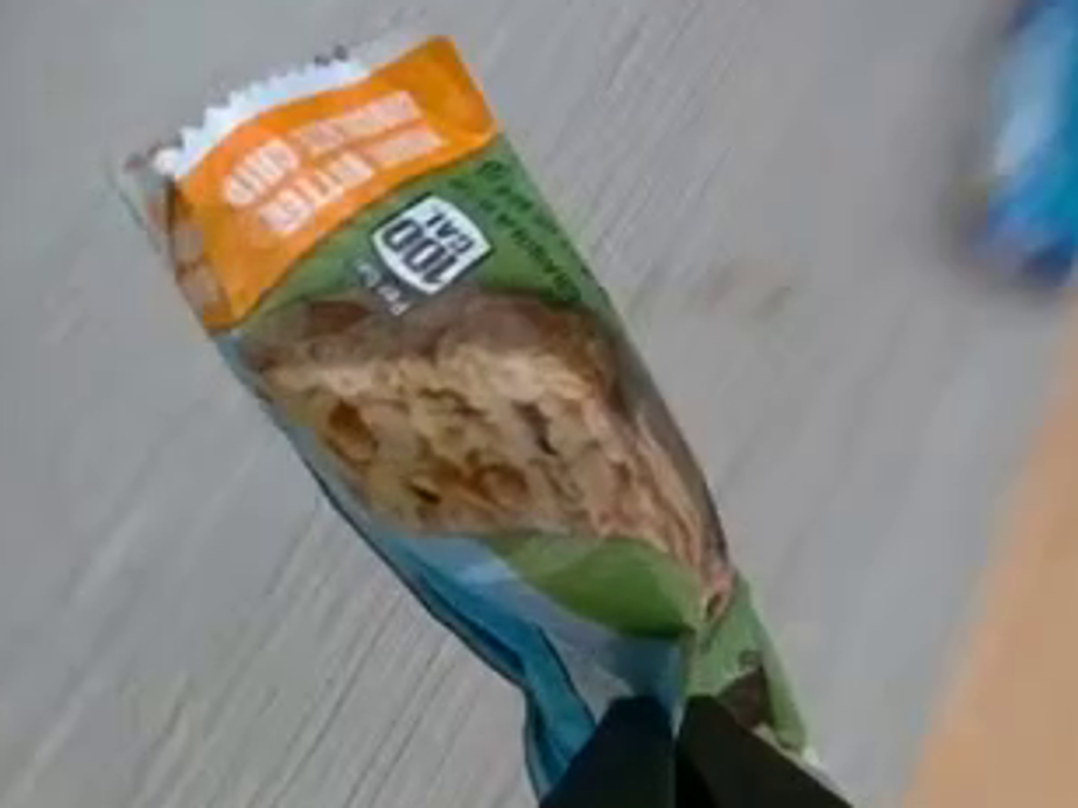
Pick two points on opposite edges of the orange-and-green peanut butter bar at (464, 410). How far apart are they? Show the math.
Actual size ≈ 6.9 cm
Opposite edges: (264, 79), (633, 690)
Apparent size = √((633 - 264)² + (690 - 79)²) = 714 px
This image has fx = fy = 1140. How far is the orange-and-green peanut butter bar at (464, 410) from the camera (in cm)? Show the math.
Depth = focal length × actual size / apparent size = 1140 × 6.9 / 714 = 11.0 cm
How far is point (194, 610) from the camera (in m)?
0.232
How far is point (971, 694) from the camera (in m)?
0.254
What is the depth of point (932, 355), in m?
0.288
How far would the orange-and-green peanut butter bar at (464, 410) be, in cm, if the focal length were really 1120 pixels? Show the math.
Depth = focal length × actual size / apparent size = 1120 × 6.9 / 714 = 10.8 cm
